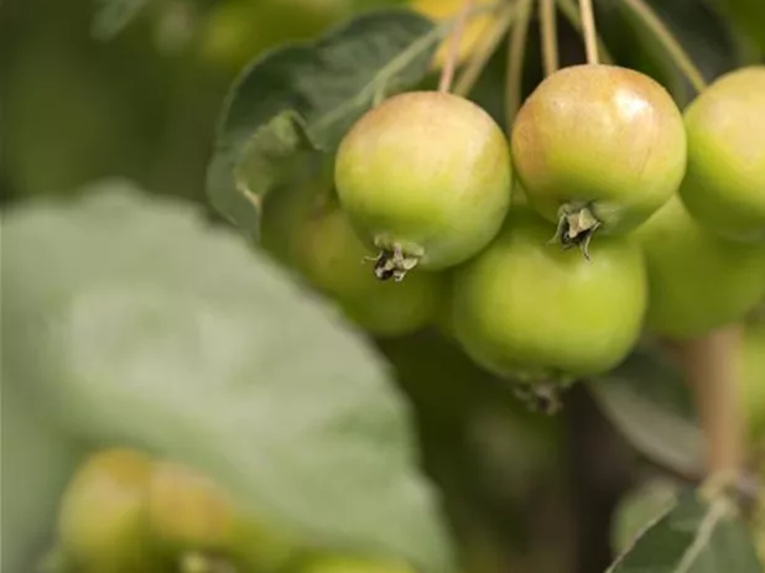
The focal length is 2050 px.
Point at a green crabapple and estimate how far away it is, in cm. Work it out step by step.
Pixel: (548, 305)
Edges: (452, 307), (645, 302)
Size in the image = √((645 - 452)² + (307 - 302)²) = 193 px
Real size ≈ 2.7 cm
Distance from the camera = focal length · real size / size in the image = 2050 · 2.7 / 193 = 28.7 cm
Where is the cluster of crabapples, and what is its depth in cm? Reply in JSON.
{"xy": [572, 213], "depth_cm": 27.0}
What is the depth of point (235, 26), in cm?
41.6
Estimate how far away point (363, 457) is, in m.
0.33
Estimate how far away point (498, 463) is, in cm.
46.2
